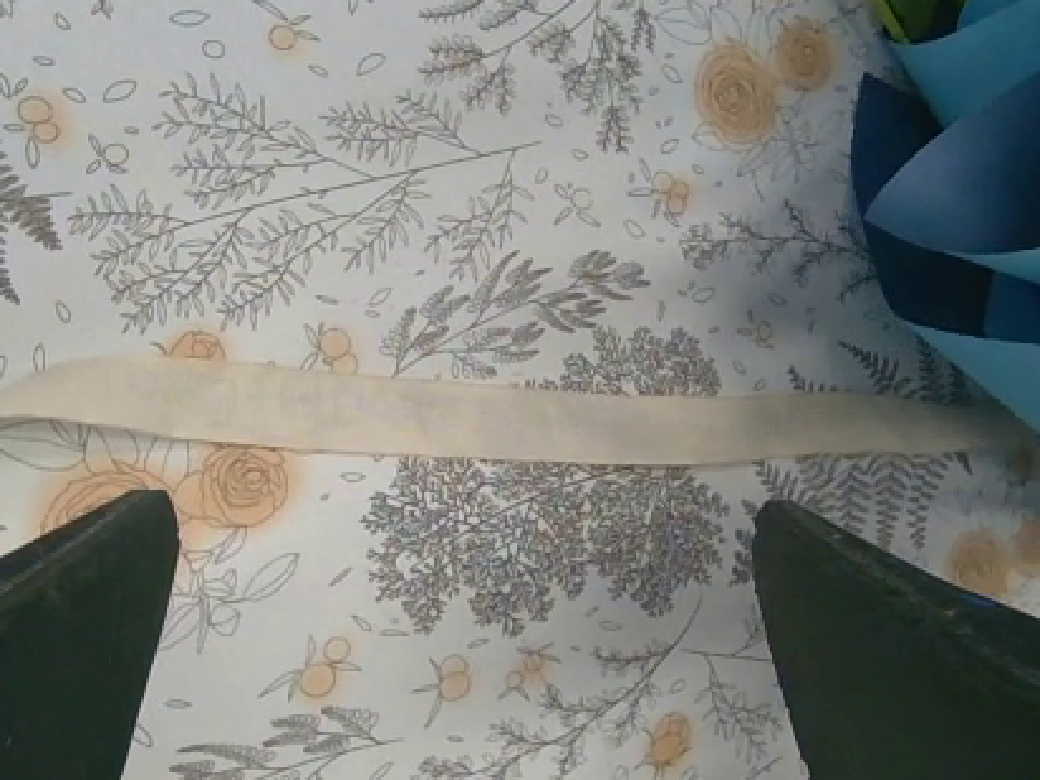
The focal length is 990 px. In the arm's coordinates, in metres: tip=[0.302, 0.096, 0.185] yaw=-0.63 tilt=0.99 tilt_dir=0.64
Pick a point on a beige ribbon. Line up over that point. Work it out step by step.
Beige ribbon: at (437, 407)
Spot straight below the gripper: (234, 483)
Gap right in the image ≈ 0.067 m
Gap up in the image ≈ 0.024 m
Image right, in the arm's axes = (cos(yaw), sin(yaw)) = (cos(-0.63), sin(-0.63)) = (0.808, -0.589)
Image up, in the arm's axes = (-sin(yaw), cos(yaw)) = (0.589, 0.808)
Move = gap right · image right + gap up · image up = 0.067 · (0.808, -0.589) + 0.024 · (0.589, 0.808) = (0.068, -0.020) m
Target = tip + move = (0.302, 0.096) + (0.068, -0.020) = (0.370, 0.076) m
Length of the move = √(0.068² + (-0.020)²) = 0.071 m
Lined up before moving (within 0.02 m)? 0.071 ≥ 0.02, so no
